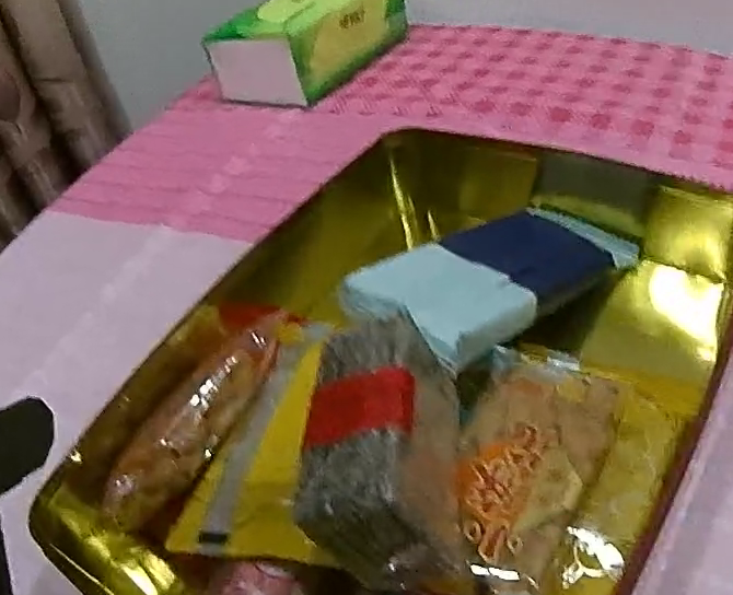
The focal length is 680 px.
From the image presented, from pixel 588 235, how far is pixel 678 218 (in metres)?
0.042

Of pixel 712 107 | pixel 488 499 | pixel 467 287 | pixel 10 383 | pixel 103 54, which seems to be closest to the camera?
pixel 488 499

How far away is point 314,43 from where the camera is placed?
0.455 meters

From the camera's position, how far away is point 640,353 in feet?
0.786

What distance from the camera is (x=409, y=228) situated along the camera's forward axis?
329 millimetres

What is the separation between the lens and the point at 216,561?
190mm

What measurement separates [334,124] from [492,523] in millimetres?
335

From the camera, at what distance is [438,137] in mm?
304

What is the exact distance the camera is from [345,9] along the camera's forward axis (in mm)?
470

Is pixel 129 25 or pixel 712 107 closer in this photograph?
pixel 712 107

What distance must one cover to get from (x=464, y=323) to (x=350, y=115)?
0.893 ft

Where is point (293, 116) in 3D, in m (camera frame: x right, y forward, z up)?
(-0.055, 0.468, 0.129)

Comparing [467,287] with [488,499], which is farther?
[467,287]

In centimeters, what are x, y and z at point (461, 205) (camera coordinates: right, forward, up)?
(4.4, 31.9, 4.4)

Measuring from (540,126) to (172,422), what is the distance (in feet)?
0.904

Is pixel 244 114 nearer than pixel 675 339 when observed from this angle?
No

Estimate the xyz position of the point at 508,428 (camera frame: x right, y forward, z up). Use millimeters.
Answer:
(38, 178, -35)

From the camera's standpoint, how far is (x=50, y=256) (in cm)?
42.0

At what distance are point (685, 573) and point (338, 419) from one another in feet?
0.387

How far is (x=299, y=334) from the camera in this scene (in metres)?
0.250

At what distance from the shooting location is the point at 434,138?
30.5 centimetres

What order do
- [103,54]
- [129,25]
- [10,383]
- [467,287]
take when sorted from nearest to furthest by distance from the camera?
[467,287] → [10,383] → [129,25] → [103,54]

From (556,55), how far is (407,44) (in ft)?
0.413
